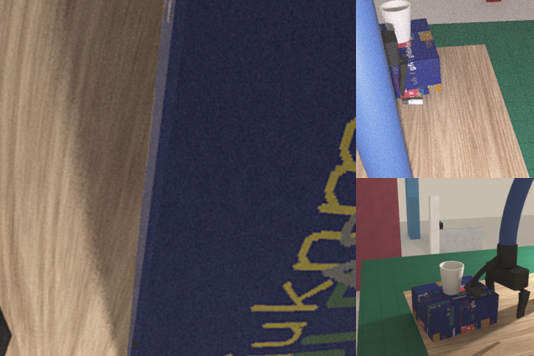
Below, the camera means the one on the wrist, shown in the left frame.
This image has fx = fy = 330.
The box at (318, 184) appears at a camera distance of 28 millimeters.
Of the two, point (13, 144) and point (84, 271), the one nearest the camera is point (13, 144).
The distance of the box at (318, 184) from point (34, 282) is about 162 millimeters.
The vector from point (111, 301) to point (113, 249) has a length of 37 millimeters.
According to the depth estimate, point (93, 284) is 155 millimeters from the camera.
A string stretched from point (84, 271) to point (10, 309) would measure 63 millimeters.
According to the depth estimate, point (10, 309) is 165 millimeters from the camera.
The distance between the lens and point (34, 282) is 154 millimeters.
